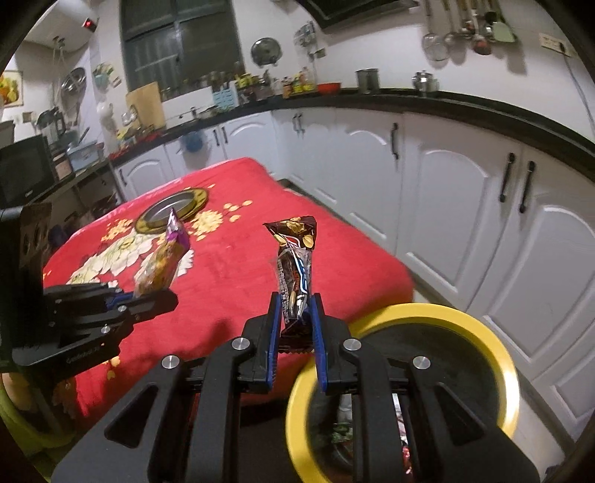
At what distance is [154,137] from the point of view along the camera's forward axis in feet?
4.116

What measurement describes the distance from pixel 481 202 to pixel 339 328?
600mm

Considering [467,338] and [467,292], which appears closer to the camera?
[467,338]

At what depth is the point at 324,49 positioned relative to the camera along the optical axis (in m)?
1.361

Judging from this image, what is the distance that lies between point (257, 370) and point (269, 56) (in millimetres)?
2420

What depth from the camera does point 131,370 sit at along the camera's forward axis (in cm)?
17.4

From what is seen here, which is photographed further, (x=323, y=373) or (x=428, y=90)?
(x=428, y=90)

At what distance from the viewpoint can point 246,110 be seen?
56.28 inches

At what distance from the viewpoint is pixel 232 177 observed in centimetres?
56.4

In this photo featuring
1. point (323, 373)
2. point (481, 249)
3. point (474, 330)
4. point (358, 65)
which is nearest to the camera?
point (323, 373)

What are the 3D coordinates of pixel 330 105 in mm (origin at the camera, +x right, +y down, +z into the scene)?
(154, -615, 876)

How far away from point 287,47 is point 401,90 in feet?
4.693

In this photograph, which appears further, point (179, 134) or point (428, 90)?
point (179, 134)

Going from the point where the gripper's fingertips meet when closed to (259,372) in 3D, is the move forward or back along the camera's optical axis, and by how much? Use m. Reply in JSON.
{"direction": "back", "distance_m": 0.063}

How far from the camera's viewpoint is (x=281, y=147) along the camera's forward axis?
5.318ft

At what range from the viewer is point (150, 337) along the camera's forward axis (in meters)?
0.212

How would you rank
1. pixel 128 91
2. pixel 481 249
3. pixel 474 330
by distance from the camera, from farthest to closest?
pixel 128 91 > pixel 481 249 > pixel 474 330

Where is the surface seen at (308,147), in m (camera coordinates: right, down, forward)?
(0.075, -0.560, 1.243)

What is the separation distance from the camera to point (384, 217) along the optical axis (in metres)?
0.884

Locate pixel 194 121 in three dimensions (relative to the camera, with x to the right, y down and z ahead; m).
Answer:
(-0.877, -1.060, 1.635)

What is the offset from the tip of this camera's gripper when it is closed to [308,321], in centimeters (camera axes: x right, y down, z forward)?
(0.5, 0.1, -2.4)

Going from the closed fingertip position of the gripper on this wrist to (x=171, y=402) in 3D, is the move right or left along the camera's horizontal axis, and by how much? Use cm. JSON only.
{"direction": "left", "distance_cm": 3.8}

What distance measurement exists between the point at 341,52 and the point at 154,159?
1583mm

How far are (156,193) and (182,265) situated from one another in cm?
55.9

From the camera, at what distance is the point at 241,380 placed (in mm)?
64

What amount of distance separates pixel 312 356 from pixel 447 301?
0.706m

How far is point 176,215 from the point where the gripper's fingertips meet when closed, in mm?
118
